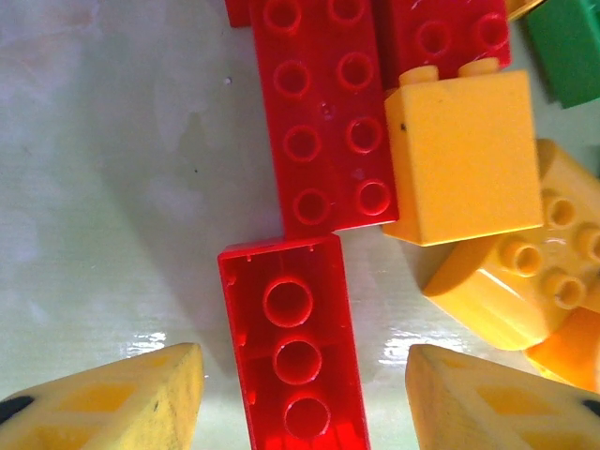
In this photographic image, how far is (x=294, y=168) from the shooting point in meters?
0.095

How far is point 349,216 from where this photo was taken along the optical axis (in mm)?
97

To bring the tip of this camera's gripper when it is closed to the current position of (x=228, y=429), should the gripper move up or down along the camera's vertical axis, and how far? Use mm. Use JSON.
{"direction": "down", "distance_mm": 38}

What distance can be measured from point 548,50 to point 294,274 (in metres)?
0.104

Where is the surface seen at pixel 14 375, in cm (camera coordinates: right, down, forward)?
(-8.8, 4.7, 11.3)

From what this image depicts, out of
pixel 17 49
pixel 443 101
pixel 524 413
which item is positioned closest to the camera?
pixel 524 413

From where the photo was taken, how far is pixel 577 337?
10.7 centimetres

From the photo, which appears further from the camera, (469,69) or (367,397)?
(367,397)

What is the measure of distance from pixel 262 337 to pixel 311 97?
6.3 cm

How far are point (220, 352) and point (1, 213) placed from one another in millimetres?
78

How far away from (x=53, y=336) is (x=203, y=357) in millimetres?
46

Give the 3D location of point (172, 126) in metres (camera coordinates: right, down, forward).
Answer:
(-0.039, -0.030, 0.111)

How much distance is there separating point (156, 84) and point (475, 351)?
0.444 feet

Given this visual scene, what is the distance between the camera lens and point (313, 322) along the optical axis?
97 mm

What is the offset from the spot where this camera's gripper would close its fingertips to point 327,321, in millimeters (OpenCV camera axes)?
(6, -4, 2)

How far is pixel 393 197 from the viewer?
98 mm

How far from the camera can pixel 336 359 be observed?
98 millimetres

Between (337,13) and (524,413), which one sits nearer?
(524,413)

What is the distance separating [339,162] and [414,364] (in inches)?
2.09

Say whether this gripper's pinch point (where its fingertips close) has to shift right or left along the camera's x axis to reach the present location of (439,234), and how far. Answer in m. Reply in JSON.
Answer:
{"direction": "right", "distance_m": 0.032}

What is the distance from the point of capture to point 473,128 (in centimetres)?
8.6

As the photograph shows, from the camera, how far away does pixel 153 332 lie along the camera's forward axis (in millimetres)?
116

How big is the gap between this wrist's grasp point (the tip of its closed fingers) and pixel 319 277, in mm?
17

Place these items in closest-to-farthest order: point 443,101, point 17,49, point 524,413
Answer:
1. point 524,413
2. point 443,101
3. point 17,49

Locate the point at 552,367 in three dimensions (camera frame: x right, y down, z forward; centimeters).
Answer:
(7.8, 4.4, 11.3)

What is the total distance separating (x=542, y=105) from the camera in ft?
0.397

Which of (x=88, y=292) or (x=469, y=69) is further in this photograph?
(x=88, y=292)
